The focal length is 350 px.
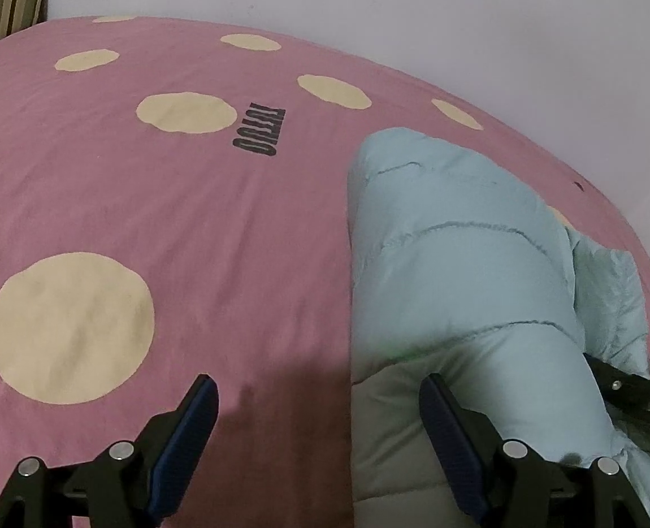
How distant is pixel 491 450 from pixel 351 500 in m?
0.100

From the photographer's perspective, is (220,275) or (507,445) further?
(220,275)

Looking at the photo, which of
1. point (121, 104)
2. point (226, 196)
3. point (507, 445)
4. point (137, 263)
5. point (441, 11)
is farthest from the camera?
point (441, 11)

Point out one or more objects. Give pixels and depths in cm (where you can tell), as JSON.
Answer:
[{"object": "pink bedsheet", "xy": [150, 199], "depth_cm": 22.0}, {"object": "pale wall", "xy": [433, 1]}, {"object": "jacket", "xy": [462, 277], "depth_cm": 12.1}]

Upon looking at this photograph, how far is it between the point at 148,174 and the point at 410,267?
0.207 meters

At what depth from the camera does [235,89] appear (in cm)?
38.0

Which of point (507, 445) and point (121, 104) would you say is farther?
point (121, 104)

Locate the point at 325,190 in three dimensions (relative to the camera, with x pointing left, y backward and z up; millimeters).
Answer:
(0, -289, 62)

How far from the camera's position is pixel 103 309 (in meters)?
0.156

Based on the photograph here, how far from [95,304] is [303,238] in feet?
0.467

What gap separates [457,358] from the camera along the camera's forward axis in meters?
0.107

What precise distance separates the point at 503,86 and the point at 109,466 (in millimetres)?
884

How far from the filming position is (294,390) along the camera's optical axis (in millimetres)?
167

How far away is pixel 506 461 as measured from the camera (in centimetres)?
6.1

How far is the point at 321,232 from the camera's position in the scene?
0.253 metres

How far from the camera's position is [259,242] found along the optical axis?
8.95 inches

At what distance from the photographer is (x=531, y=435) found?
81mm

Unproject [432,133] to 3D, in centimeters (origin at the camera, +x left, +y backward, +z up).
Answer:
(-16.0, -48.2, 19.8)
